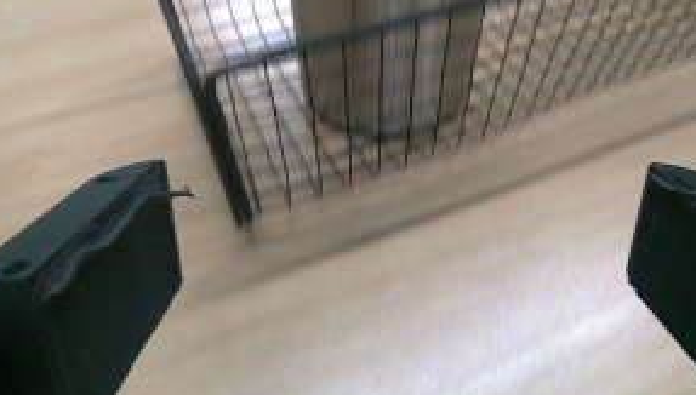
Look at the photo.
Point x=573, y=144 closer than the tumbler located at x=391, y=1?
No
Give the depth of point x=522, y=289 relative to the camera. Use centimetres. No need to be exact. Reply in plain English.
In camera coordinates, point x=522, y=289 has a depth of 20 cm.
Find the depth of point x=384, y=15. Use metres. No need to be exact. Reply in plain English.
The camera is separated from point x=384, y=15 by 0.20 m.
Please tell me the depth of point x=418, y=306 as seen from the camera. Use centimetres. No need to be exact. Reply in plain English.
Point x=418, y=306 appears at a camera distance of 20 cm.
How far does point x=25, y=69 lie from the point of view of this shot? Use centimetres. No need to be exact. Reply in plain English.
Along the camera's viewing axis, point x=25, y=69 is 30 cm out.
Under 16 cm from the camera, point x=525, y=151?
No
